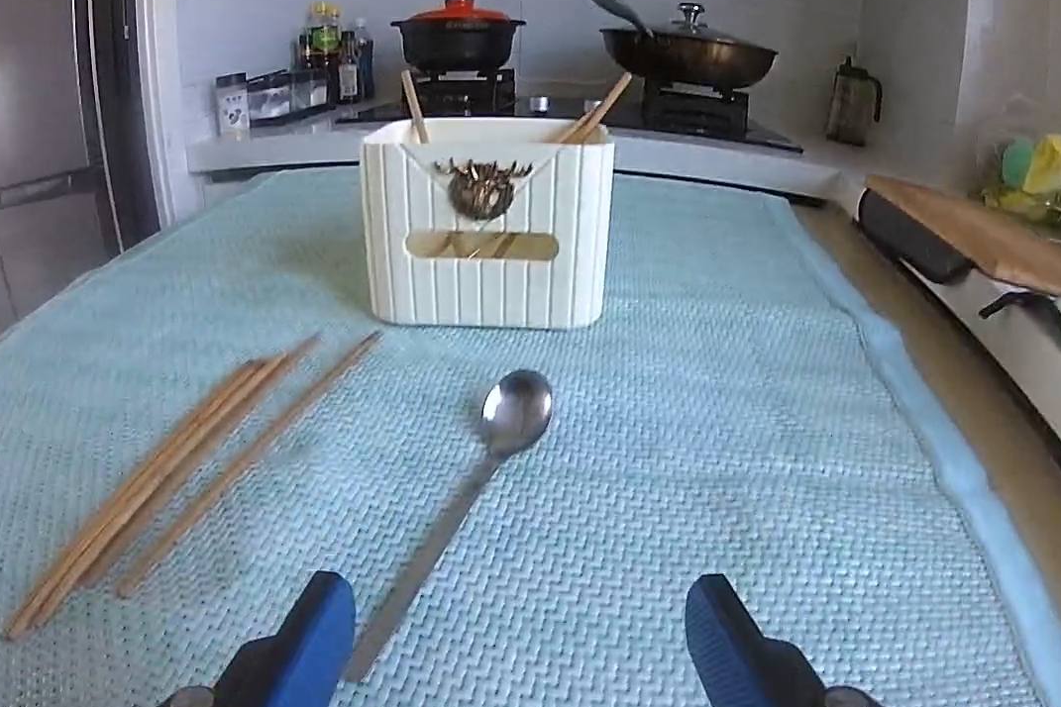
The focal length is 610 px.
the cream ribbed utensil box width estimate (inches):
6.1
the cream ribbed utensil box vs the pan at column 684, row 50 closest:
cream ribbed utensil box
